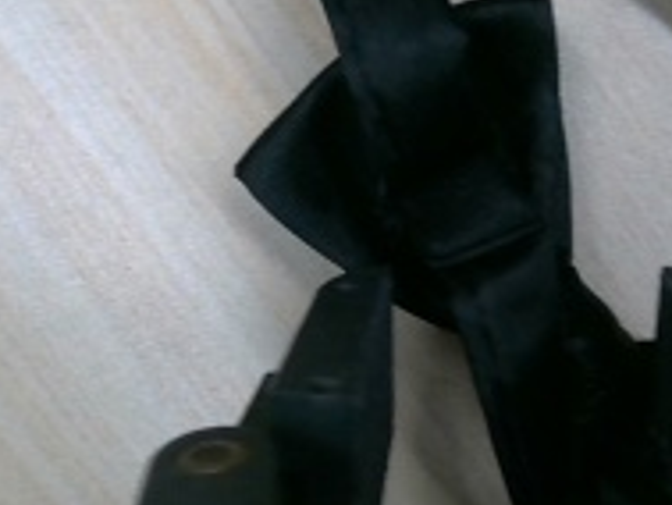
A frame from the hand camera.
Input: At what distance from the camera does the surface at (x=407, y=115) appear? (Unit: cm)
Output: 9.4 cm
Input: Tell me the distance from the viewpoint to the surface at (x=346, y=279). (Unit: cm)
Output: 9.2 cm
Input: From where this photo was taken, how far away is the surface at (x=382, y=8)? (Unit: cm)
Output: 9.5 cm
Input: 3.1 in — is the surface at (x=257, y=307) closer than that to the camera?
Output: no
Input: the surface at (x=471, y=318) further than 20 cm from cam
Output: no
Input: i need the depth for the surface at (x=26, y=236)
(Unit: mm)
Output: 123 mm
